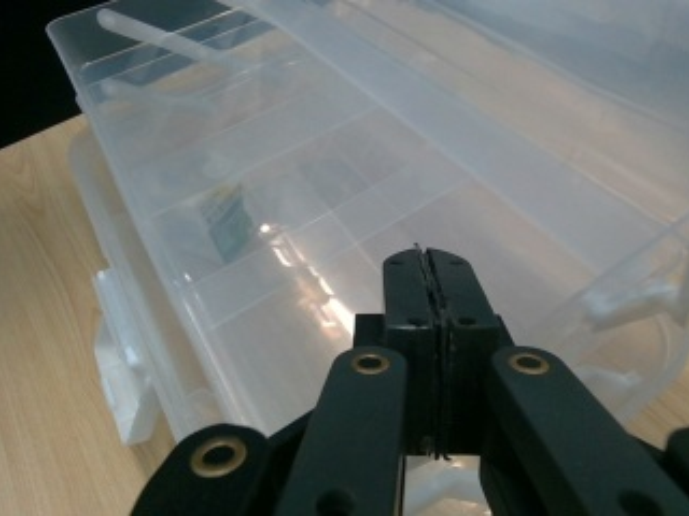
Tell me if the divided tray seen at column 283, row 216 is nearer to the camera than 67 cm.
Answer:
Yes.
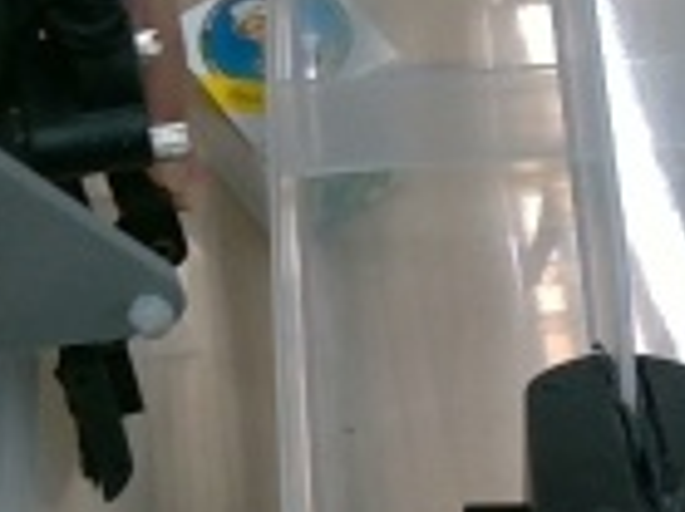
Tell me if the small round sticker seen at column 263, row 32 is nearer to the camera than 60 cm.
Answer:
Yes.
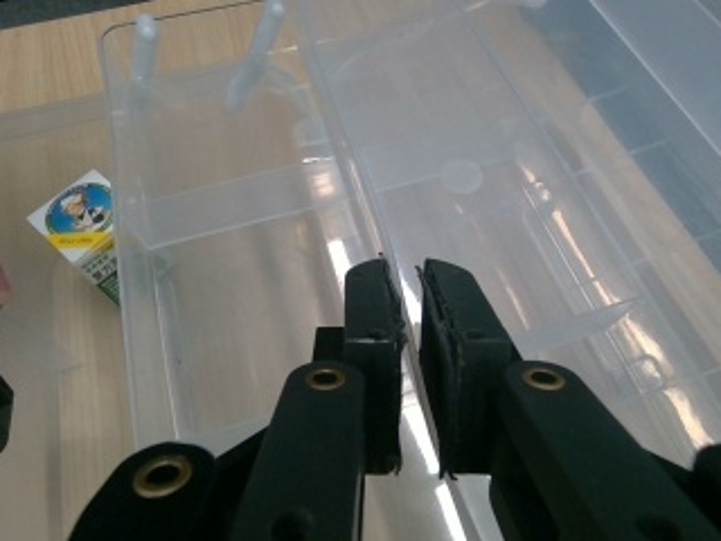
Tell me if the point at column 82, row 418 is nearer to the camera than 60 cm.
Answer:
Yes.
